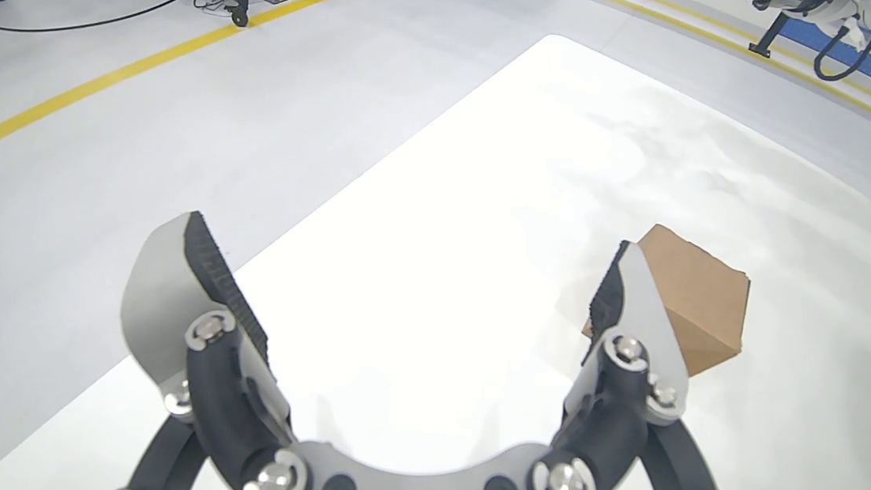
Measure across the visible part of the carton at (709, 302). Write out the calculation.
Actual size ≈ 9.5 cm
Edges: (684, 239), (731, 357)
Size in the image = √((731 - 684)² + (357 - 239)²) = 127 px
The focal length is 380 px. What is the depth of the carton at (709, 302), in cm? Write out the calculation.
Distance from the camera = focal length × actual size / size in the image = 380 × 9.5 / 127 = 28.4 cm
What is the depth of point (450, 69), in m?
1.77
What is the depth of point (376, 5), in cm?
209.0
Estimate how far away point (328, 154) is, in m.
1.31
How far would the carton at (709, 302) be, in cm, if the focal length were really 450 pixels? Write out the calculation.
Distance from the camera = focal length × actual size / size in the image = 450 × 9.5 / 127 = 33.7 cm
